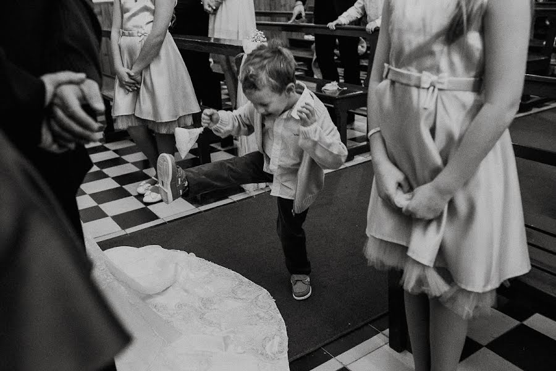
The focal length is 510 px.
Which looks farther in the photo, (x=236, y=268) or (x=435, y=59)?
(x=236, y=268)

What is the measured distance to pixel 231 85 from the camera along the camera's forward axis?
443 cm

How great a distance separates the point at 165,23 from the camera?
306 cm

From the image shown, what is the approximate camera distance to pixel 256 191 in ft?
11.4

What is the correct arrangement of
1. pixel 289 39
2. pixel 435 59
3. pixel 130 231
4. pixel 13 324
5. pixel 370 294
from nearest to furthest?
pixel 13 324, pixel 435 59, pixel 370 294, pixel 130 231, pixel 289 39

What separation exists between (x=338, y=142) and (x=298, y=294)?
0.72 metres

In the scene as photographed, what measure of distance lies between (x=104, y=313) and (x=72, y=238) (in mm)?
96

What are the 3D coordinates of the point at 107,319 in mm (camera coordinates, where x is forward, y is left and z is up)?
(573, 192, -151)

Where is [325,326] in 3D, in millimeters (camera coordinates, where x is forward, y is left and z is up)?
(2025, -187, -557)

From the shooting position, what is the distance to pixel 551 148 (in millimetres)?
4098

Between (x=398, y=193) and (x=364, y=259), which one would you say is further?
(x=364, y=259)

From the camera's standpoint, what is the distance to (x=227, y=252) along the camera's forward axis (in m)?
2.65

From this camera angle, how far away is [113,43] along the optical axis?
329cm

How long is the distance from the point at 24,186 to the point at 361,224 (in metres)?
2.45

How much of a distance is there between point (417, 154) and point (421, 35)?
28 centimetres

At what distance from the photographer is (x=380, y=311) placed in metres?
2.10

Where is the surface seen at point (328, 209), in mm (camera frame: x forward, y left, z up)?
(3090, -304, -144)

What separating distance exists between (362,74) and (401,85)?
705cm

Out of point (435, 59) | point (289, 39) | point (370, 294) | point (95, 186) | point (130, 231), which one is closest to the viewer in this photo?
point (435, 59)

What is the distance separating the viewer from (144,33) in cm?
318

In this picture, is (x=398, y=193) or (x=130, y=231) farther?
(x=130, y=231)

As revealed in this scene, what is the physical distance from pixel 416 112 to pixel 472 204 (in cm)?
25

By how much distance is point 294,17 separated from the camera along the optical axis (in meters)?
6.13
